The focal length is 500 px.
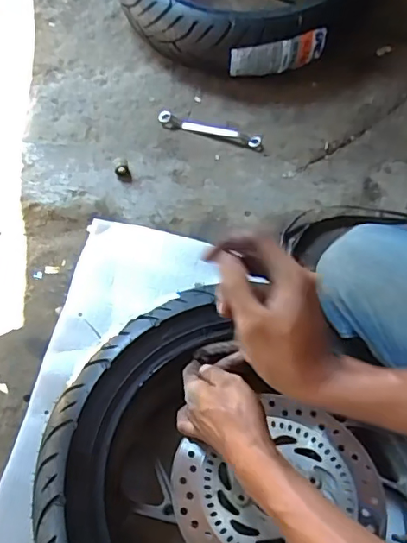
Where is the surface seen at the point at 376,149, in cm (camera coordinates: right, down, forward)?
(29.4, -20.6, 99.9)

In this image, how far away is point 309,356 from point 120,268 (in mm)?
449

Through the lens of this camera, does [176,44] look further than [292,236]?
Yes

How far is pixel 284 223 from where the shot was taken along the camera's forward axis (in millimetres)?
904

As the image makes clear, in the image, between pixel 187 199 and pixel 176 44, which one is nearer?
pixel 187 199

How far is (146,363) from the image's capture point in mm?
563

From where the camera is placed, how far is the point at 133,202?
0.897 m

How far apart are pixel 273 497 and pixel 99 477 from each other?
191 millimetres

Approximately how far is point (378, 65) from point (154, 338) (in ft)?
2.656

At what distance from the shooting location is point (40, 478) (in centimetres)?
47.7

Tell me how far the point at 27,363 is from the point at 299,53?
2.485 ft

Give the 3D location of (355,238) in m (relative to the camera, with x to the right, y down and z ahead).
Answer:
(0.154, -0.029, 0.580)

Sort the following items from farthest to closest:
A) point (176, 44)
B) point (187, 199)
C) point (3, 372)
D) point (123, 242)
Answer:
point (176, 44), point (187, 199), point (123, 242), point (3, 372)

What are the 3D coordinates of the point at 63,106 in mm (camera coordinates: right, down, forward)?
(-281, -314, 999)

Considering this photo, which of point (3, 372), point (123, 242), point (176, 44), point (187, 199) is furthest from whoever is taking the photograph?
point (176, 44)

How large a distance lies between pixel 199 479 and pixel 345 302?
244 mm

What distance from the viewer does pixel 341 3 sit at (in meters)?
1.019

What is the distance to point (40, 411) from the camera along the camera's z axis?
0.676 meters

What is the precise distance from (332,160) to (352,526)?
2.366 feet

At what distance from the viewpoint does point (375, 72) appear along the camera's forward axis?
1.103m

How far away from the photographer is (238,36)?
98.4 centimetres

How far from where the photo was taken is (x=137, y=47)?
3.720ft
